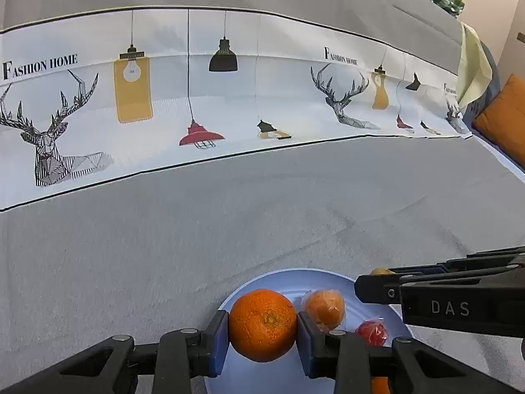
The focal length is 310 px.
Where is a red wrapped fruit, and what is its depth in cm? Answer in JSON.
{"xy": [373, 331], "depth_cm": 26.4}
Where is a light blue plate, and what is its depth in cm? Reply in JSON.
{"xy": [274, 278], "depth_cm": 29.6}
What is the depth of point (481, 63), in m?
0.875
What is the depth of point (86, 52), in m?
0.359
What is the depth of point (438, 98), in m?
0.866
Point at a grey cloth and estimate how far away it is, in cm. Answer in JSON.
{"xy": [148, 235], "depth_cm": 33.0}
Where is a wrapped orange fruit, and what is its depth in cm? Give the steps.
Position in the image: (325, 306)
Edges: (311, 291), (341, 324)
Apparent size = √((341 - 311)² + (324 - 291)²) = 45 px
True size ≈ 4.0 cm
Distance from the camera = focal length · true size / apparent size = 310 · 4.0 / 45 = 27.6 cm
